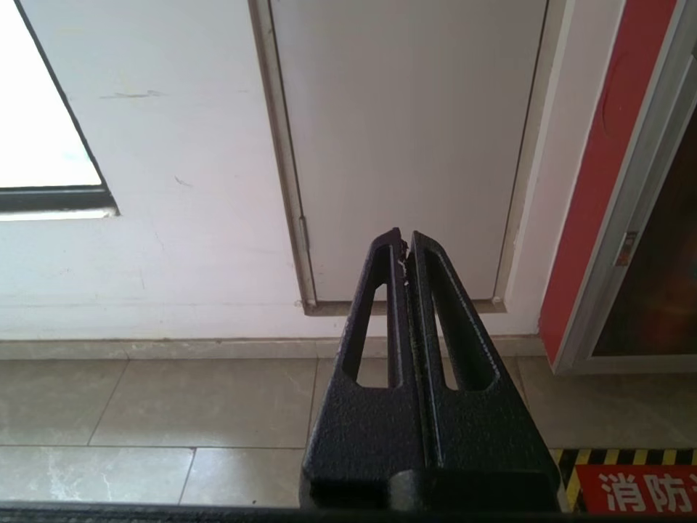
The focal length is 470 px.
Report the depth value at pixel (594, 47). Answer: It's roughly 84.8 cm from the lens.
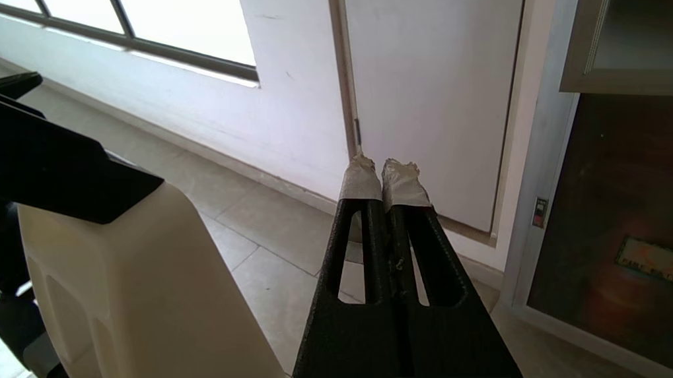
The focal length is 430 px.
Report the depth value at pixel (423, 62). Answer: It's roughly 118.4 cm from the lens.
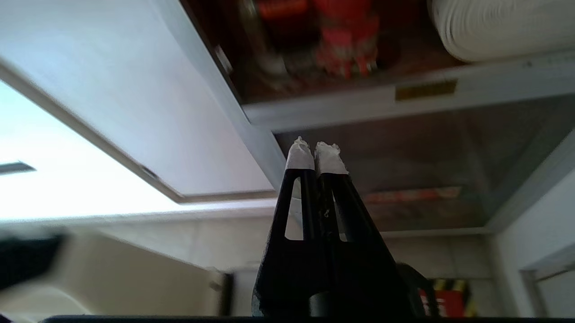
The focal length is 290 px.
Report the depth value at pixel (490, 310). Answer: It's roughly 107.2 cm from the lens.
